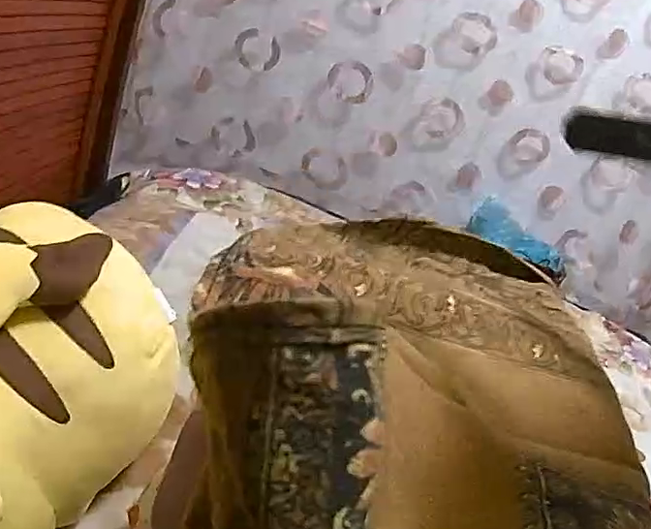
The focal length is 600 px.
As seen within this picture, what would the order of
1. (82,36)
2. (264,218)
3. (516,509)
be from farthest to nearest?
(264,218), (82,36), (516,509)

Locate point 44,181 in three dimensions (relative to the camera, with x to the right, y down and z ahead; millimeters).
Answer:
(-470, -163, 944)

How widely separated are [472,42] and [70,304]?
172.8cm

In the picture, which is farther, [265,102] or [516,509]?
[265,102]

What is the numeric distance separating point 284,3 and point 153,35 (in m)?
0.446

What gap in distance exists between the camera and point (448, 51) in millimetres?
1830

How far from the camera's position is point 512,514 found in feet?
0.455

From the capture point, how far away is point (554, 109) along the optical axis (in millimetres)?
1848

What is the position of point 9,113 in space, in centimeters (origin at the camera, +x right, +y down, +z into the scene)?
(-44.0, -24.1, 76.1)

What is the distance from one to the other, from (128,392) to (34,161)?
2.029 ft

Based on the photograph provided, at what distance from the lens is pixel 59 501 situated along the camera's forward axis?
14.44 inches

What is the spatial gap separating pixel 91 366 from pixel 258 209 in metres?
0.829

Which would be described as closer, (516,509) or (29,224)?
(516,509)

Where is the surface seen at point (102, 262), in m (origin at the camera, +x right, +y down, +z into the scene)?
(-0.162, -0.008, 0.422)

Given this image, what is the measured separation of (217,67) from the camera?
6.299 feet

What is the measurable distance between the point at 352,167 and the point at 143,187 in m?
0.964

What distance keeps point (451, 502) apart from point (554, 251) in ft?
6.369

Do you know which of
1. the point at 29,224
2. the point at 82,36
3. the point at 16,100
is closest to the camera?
the point at 29,224

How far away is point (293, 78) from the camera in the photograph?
1.910 meters

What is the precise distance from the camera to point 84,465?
38.9 cm

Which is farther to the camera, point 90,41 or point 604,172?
point 604,172

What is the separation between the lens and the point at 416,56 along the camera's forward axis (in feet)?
6.062

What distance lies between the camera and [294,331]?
88 mm
